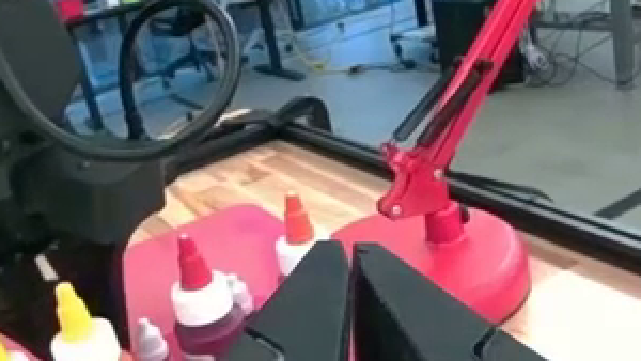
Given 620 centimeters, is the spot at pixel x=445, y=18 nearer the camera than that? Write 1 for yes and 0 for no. 1
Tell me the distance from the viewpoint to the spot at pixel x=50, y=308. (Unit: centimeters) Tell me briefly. The spot at pixel x=50, y=308 sits 34.2 centimeters from the camera.
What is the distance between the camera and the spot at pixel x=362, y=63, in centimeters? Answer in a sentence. From the lens, the spot at pixel x=362, y=63 is about 439.0 centimeters away.
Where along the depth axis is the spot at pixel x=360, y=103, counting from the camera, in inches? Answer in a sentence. The camera is separated from the spot at pixel x=360, y=103 by 144.0 inches.
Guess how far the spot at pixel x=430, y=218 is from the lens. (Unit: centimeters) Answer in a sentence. From the viewpoint of this photo, the spot at pixel x=430, y=218 is 46.2 centimeters away.
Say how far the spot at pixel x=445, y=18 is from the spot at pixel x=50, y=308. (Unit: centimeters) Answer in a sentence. Measured point to point, the spot at pixel x=445, y=18 and the spot at pixel x=50, y=308 are 350.3 centimeters apart.
